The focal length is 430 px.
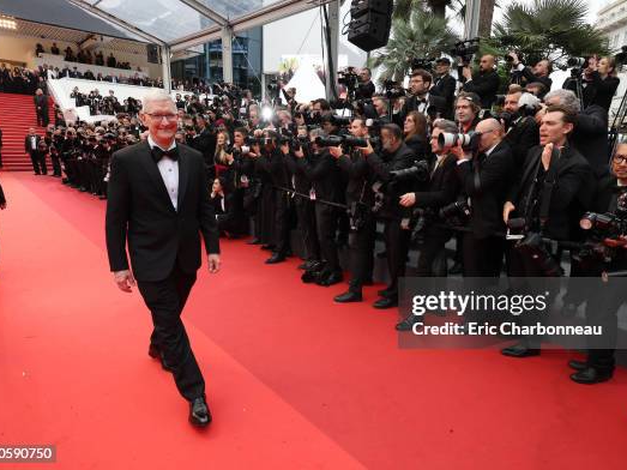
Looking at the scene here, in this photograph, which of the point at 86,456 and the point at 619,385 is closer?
the point at 86,456

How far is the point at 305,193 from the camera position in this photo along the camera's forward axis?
4668 millimetres

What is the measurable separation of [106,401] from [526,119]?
3.37 meters

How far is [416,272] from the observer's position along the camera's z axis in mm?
3710

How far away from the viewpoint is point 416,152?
3649 millimetres

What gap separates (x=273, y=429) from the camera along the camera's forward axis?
88.4 inches

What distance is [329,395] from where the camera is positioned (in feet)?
8.32

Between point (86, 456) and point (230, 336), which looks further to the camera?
point (230, 336)

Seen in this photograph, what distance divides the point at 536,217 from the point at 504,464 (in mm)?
1515

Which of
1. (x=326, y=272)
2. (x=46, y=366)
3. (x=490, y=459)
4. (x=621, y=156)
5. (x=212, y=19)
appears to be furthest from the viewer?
(x=212, y=19)

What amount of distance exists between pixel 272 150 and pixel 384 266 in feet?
6.32

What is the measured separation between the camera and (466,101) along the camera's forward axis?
3305 mm

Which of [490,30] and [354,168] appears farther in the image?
[490,30]

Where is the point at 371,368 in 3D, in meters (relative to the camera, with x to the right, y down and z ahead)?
(0.38, 0.88, 2.82)

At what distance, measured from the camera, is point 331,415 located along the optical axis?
2.35 m

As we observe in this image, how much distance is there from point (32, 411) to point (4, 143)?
1719 cm

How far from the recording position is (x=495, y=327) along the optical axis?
3239 millimetres

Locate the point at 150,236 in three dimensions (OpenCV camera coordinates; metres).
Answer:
(-0.83, 0.01, 2.25)

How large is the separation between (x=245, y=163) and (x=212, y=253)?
318 centimetres

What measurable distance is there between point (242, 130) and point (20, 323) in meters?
3.23

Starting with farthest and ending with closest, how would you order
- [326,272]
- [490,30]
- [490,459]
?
[490,30] > [326,272] > [490,459]

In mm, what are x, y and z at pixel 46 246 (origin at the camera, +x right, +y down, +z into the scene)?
(-3541, 151, 5895)

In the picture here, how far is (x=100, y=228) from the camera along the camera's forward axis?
705cm
